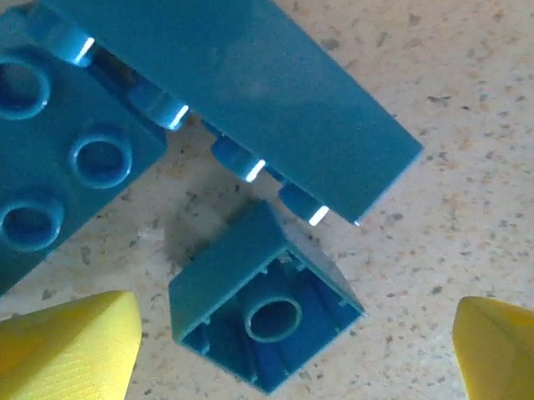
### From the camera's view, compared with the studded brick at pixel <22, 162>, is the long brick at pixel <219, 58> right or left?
Right

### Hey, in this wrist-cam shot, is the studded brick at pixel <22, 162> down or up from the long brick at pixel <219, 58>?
Down

